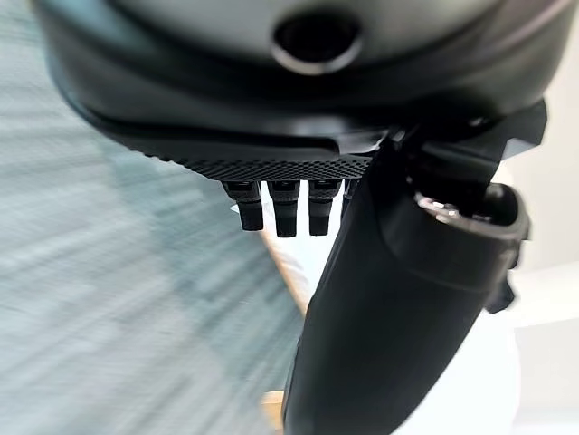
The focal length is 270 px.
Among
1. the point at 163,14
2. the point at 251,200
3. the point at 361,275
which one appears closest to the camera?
the point at 163,14

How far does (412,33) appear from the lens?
46mm

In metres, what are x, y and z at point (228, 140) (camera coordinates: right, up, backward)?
(-0.017, 0.020, -0.063)

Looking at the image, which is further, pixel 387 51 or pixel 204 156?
pixel 204 156

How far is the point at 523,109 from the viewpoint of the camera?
0.057m

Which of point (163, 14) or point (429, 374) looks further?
point (429, 374)

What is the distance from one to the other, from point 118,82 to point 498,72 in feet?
0.226

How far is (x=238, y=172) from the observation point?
88 millimetres

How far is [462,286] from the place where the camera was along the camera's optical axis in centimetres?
5.8

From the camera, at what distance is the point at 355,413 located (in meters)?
0.075

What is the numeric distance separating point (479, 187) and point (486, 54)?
2.5 centimetres

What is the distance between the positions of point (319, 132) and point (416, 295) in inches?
1.66

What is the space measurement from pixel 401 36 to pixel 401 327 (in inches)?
2.29

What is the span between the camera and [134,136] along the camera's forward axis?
6.2cm

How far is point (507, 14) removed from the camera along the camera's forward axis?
0.141 feet

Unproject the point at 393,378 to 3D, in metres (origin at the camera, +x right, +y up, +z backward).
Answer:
(0.022, -0.037, -0.068)

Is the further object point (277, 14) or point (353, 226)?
point (353, 226)

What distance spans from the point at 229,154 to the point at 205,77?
0.078 feet

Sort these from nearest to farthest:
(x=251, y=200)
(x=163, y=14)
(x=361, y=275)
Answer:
(x=163, y=14)
(x=361, y=275)
(x=251, y=200)

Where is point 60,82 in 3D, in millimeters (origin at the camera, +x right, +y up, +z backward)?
(-48, 28, -53)

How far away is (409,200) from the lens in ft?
0.188

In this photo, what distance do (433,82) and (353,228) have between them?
34 mm

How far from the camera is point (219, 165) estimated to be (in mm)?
81
